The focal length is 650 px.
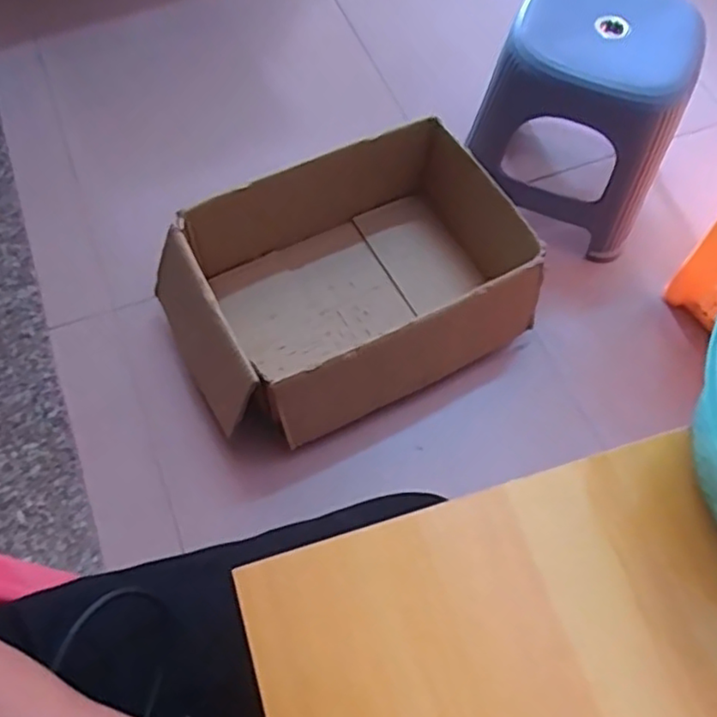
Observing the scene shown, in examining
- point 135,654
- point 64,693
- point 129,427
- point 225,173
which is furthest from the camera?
point 225,173

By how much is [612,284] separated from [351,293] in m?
0.438

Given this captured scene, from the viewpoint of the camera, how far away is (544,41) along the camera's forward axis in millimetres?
885

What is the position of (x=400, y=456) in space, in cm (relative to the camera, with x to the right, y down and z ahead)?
(6.1, 14.1, 94.1)

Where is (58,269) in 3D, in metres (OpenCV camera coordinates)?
(-0.470, -0.139, 1.025)

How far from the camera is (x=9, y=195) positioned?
1093 millimetres

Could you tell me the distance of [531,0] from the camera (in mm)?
902

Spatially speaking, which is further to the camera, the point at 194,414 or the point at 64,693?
the point at 194,414

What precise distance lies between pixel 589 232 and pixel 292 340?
0.514 metres

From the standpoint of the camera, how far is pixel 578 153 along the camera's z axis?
3.841ft

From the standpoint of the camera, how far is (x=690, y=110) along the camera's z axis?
1.253m

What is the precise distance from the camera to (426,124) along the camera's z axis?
99.3 cm

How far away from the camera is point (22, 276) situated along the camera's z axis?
3.404 ft

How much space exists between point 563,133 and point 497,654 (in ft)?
3.333

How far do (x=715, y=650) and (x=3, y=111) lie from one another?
4.399ft

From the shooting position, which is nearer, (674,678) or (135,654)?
(674,678)

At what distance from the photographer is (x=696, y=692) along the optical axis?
357 mm

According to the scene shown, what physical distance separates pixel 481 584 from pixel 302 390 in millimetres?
468

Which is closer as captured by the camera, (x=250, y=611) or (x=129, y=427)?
(x=250, y=611)

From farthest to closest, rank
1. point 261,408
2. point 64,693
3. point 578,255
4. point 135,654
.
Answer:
1. point 578,255
2. point 261,408
3. point 135,654
4. point 64,693

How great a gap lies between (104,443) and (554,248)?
76.3 cm

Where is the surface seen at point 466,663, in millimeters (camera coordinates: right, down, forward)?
(59, 166, 355)

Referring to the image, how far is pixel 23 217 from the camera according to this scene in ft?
3.534
